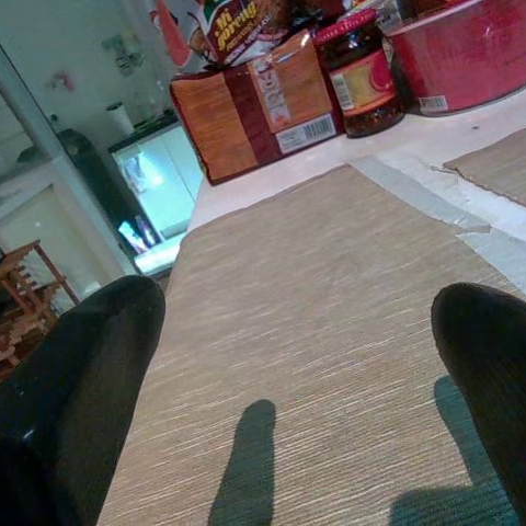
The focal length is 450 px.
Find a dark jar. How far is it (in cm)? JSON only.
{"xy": [350, 44], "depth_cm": 41.1}
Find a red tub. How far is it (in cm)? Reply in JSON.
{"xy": [471, 54], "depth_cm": 35.8}
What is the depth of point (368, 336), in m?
0.182
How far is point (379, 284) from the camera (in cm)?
21.1
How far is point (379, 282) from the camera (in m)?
0.213
